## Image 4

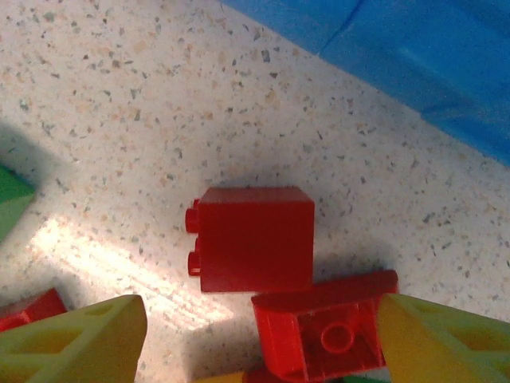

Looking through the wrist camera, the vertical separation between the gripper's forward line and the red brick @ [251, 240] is 1.3 centimeters up.
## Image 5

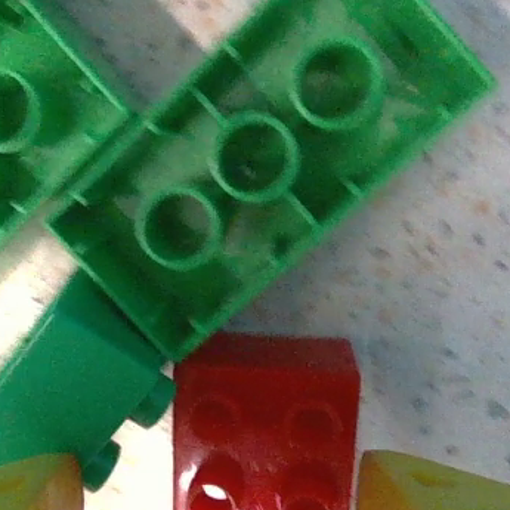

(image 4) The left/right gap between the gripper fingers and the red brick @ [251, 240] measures 0.3 centimeters left.
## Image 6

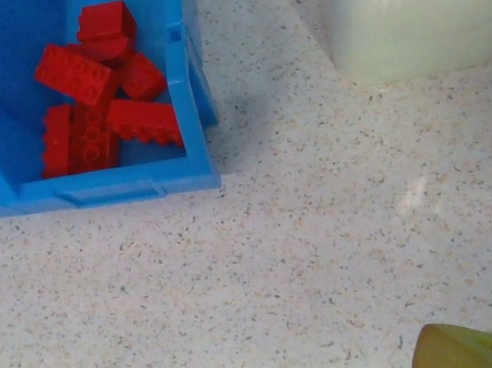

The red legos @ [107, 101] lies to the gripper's left.
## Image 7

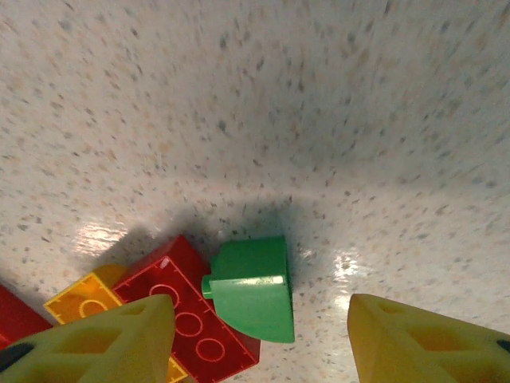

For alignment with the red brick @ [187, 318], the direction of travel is left.
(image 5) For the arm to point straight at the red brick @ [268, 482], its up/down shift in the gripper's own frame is 0.6 centimeters down.
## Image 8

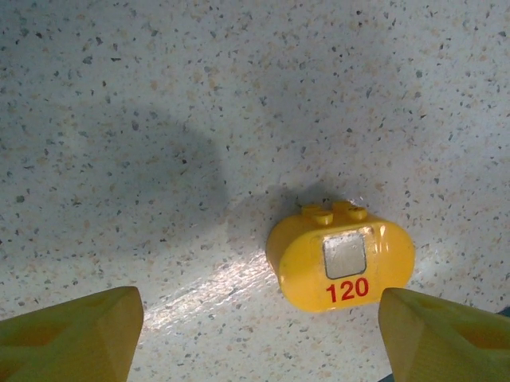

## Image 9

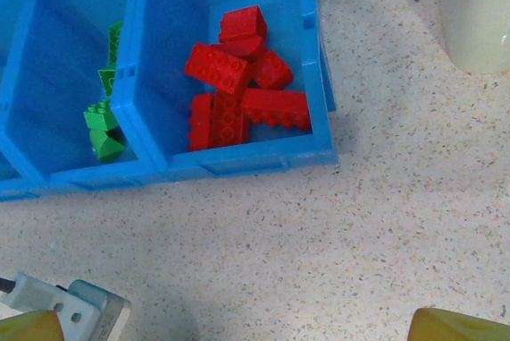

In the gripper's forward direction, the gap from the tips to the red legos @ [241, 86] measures 26.6 centimeters.
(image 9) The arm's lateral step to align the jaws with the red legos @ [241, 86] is 0.9 centimeters right.
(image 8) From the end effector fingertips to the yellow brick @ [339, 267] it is 5.4 centimeters.
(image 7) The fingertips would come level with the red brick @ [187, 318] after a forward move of 2.8 centimeters.
